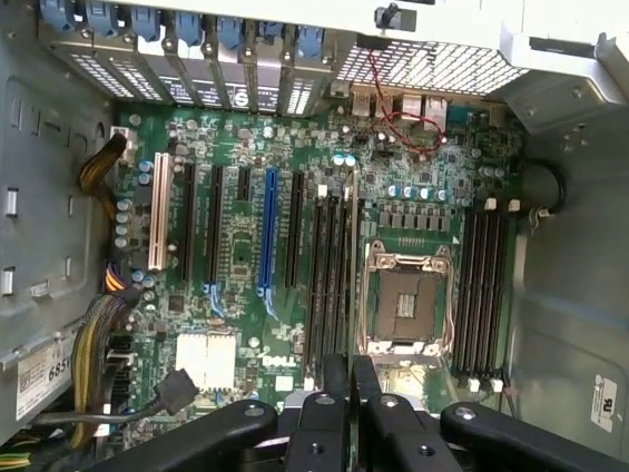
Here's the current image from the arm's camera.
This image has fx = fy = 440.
Prompt: Quick one: depth of the CPU socket at pixel (408, 303), in mm?
Response: 364

Prompt: Please report the distance between the lens and the point at (119, 82). I need it in mm.
Response: 287

Prompt: Where along the depth axis is the point at (6, 192), counting from the camera, in mm?
Response: 206

Prompt: Which is nearer in depth, the point at (552, 175) or the point at (414, 48)?
Response: point at (414, 48)

Prompt: does the point at (84, 160) sit further than 200 mm away from the lens
Response: Yes

Prompt: How far is the point at (552, 175) from the CPU socket at pixel (408, 303), in mm?
Response: 148

